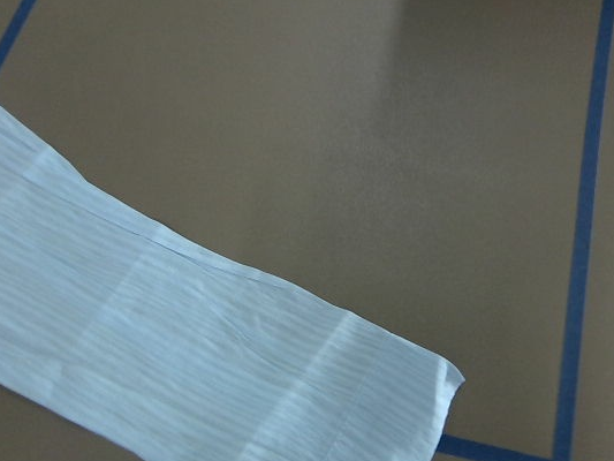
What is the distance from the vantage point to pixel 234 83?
1.174 ft

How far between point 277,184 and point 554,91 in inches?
7.63

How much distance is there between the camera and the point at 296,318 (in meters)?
0.305

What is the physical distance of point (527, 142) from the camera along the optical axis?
1.107 feet

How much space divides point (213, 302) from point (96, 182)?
0.109 metres

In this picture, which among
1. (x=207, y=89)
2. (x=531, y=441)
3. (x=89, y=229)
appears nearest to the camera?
(x=531, y=441)

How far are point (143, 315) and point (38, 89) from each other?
0.565 feet

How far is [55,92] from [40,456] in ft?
0.738

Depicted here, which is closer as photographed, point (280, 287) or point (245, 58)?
point (280, 287)

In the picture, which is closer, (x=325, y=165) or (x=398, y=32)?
(x=325, y=165)

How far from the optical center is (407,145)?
1.112 feet

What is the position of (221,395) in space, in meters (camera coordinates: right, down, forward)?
(-0.047, 0.091, 0.292)

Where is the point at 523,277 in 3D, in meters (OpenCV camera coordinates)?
(0.128, 0.028, 0.309)

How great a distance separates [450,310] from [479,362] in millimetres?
33

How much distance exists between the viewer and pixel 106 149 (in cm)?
34.5

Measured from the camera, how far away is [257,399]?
29.1 centimetres

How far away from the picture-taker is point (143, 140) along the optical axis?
0.346m

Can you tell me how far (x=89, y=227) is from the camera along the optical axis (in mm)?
327

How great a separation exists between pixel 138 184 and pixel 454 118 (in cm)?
20.5

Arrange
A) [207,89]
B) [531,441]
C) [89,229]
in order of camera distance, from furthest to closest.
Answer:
[207,89] > [89,229] > [531,441]

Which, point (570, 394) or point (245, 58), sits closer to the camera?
point (570, 394)

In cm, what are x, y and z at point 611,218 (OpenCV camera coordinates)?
(18.6, -0.7, 32.0)

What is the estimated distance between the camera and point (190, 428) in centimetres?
28.7
